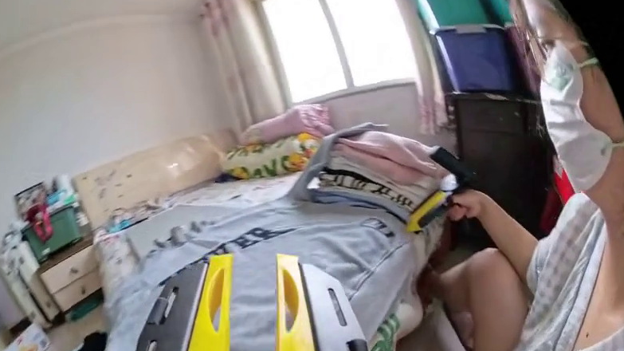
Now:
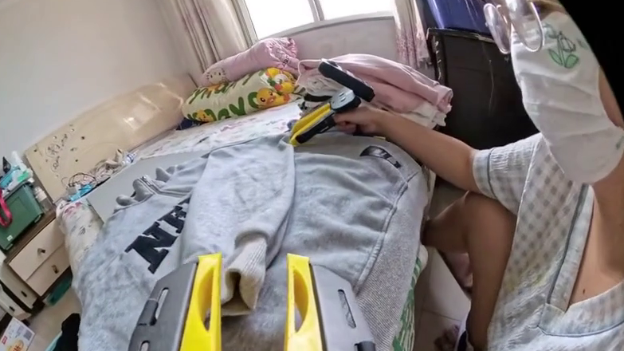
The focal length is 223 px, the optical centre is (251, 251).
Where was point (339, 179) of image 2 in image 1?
[335, 246]
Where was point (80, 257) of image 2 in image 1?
[115, 283]
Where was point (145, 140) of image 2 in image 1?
[184, 187]
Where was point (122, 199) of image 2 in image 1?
[158, 242]
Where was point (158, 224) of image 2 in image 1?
[187, 268]
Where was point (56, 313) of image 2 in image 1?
[75, 331]
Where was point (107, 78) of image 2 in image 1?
[157, 125]
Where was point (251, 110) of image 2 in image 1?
[282, 172]
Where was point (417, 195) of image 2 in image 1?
[402, 261]
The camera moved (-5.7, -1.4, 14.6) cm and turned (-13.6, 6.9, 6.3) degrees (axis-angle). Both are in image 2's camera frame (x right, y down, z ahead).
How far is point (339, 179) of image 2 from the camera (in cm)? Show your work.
Same point in image 1: (335, 246)
Lens distortion: too large to triangulate
Estimated depth ≈ 54.1 cm
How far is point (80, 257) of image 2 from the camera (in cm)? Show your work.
Same point in image 1: (115, 283)
Lens distortion: too large to triangulate
Estimated depth ≈ 92.0 cm
